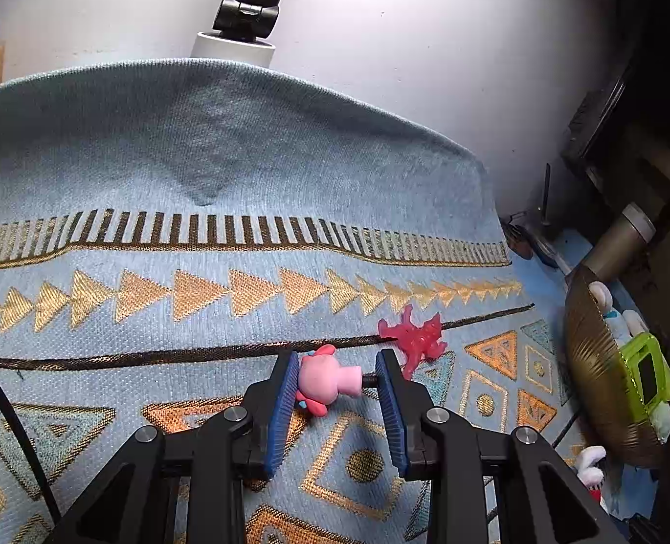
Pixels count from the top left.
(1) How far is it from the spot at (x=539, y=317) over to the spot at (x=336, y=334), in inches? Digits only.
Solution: 10.4
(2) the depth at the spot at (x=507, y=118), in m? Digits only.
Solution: 0.295
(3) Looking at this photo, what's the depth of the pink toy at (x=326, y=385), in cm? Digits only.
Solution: 11.3
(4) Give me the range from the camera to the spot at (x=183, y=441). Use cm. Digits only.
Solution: 6.6
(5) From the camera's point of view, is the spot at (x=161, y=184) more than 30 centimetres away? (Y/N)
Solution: N.
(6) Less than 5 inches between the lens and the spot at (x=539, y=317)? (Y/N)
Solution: N.
